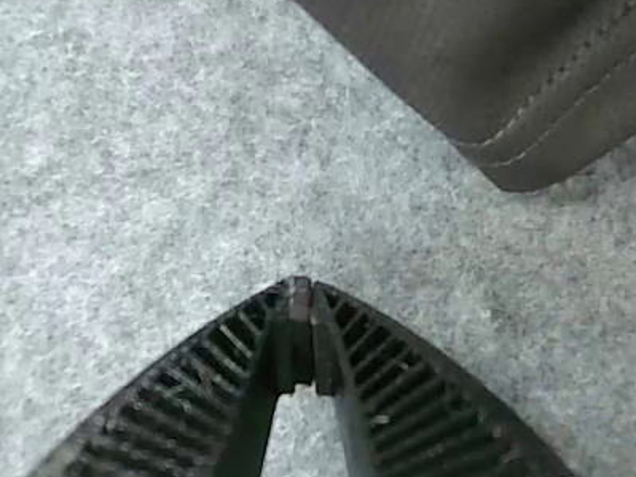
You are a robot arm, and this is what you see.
**Question:** How far is the bare grey table cover @ 39,150 from me, looking through this camera?
A) 57.0 centimeters
B) 28.8 centimeters
C) 14.6 centimeters
D) 112.7 centimeters
**Answer:** C)

**Question:** distance camera the spot at 31,173
A) 9.7 centimeters
B) 14.6 centimeters
**Answer:** B)

**Question:** Give the depth of the spot at 338,281 relative to the camera.
A) 27.2 centimeters
B) 13.5 centimeters
**Answer:** B)

**Question:** Compared with the spot at 308,137, is the spot at 262,340 farther from the camera?
A) No
B) Yes
**Answer:** A)

**Question:** How long would a straight line from the spot at 308,137 to the bare grey table cover @ 39,150 be?
A) 2.5 centimeters
B) 5.4 centimeters
C) 1.1 centimeters
**Answer:** B)

**Question:** Tell me: the spot at 322,374 or the spot at 188,211, which is nearer the camera?
A) the spot at 322,374
B) the spot at 188,211
**Answer:** A)

